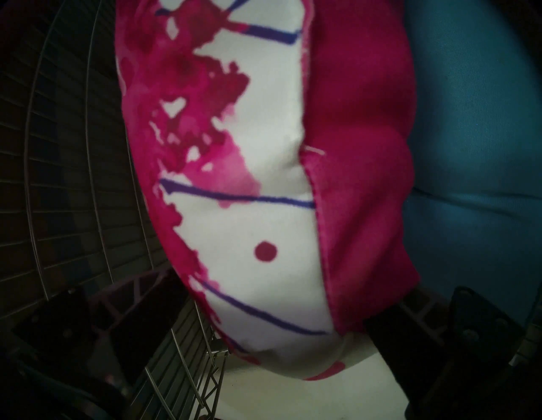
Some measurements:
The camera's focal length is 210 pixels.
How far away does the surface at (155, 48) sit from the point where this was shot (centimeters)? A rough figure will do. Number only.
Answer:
5
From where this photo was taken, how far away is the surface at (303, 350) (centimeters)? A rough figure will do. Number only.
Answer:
6
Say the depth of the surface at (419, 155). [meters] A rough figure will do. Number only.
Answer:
0.12
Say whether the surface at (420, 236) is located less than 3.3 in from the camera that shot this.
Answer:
No
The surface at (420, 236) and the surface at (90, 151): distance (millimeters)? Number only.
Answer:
307
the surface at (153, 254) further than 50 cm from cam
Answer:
No
